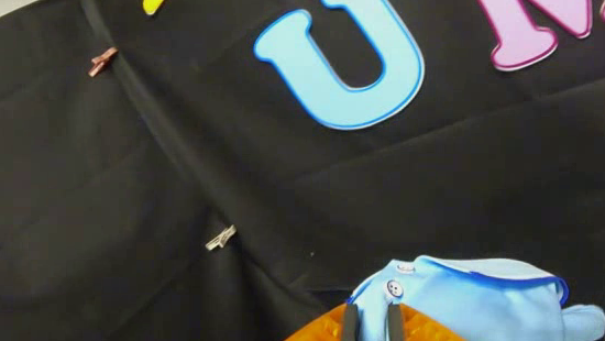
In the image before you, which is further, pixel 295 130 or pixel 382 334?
pixel 295 130

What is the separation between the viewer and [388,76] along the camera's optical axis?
620 millimetres

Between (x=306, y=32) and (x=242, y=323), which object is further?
(x=242, y=323)

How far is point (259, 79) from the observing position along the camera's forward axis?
77.1 cm

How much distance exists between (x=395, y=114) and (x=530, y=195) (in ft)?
1.075

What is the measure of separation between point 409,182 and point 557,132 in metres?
0.323

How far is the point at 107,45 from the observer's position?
98.7 cm

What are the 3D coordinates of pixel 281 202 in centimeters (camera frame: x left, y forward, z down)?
(6.0, 97.3, 10.0)

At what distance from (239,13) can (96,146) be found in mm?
574

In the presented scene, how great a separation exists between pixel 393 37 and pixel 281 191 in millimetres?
539

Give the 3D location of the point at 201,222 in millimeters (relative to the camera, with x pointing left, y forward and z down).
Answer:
(302, 1031, 175)

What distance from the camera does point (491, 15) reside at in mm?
463

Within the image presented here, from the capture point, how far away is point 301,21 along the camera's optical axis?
638 mm

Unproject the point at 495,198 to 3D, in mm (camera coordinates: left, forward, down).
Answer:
(-383, 648, 68)

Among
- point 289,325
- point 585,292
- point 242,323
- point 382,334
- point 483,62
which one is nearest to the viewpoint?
point 382,334

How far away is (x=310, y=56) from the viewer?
0.675 m

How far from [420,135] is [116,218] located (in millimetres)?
792

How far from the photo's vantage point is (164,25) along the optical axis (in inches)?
32.53

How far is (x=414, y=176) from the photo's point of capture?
0.717 meters

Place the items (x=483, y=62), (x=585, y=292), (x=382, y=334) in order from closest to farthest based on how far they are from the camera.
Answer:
(x=382, y=334) → (x=483, y=62) → (x=585, y=292)

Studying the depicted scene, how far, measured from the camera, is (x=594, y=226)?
0.556 meters

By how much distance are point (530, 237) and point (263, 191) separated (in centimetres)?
68.5

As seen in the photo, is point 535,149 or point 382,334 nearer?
point 382,334
